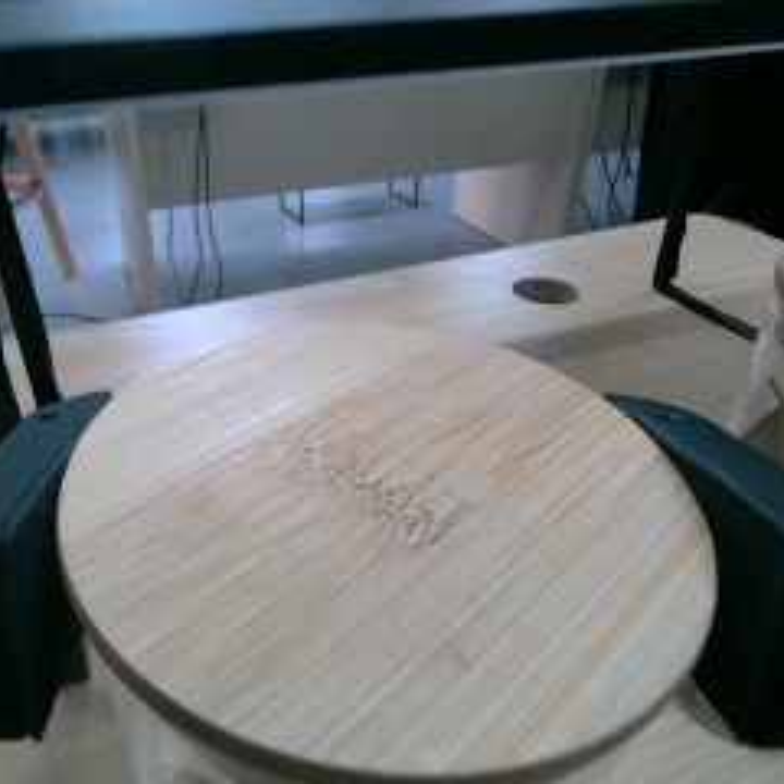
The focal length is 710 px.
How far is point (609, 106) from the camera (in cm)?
182.5
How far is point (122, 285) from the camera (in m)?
2.03
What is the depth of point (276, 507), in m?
0.07
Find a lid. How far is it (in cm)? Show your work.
Position in the image: (383, 540)
Edges: (63, 552), (710, 552)
Apparent span = 710 - 63 = 647 px
Physical span ≈ 6.5 cm
Distance = focal length × physical span / apparent span = 710 × 6.5 / 647 = 7.1 cm
